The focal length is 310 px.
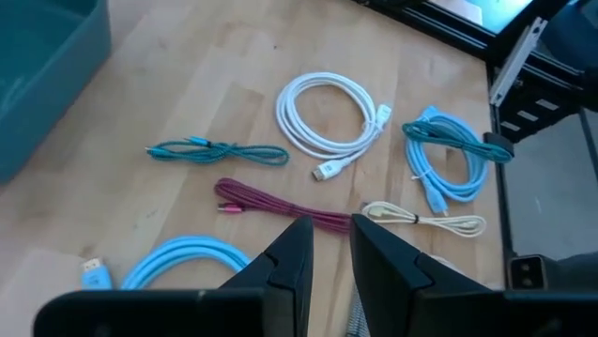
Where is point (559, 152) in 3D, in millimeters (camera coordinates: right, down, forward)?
(1750, -108, 2009)

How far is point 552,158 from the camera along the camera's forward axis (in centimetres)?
196.3

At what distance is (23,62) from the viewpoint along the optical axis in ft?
1.090

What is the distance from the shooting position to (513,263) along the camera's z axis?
0.385 m

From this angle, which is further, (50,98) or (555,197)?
(555,197)

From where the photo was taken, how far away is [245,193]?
1.085 feet

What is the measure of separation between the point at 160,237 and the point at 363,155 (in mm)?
266

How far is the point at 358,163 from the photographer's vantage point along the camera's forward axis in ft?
1.324

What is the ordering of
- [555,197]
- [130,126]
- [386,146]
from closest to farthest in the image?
[130,126], [386,146], [555,197]

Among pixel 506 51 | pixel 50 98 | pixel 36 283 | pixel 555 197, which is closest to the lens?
pixel 36 283

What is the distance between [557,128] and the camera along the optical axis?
2.132 meters

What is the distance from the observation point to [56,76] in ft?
0.918

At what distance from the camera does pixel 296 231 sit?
8.9 cm

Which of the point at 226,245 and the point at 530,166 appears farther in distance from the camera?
the point at 530,166

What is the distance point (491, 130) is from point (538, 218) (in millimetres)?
1587

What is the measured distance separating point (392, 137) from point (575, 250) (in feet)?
6.291

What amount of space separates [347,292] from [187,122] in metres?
0.266

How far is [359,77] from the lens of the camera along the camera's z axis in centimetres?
47.7

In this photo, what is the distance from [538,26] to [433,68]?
186 mm

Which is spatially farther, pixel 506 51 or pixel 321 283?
pixel 506 51

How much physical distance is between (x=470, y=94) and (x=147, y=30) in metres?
0.529

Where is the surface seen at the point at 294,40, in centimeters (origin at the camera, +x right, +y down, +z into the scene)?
(-0.7, -19.7, 47.0)

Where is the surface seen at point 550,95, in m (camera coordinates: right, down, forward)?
(0.523, -0.152, 0.621)
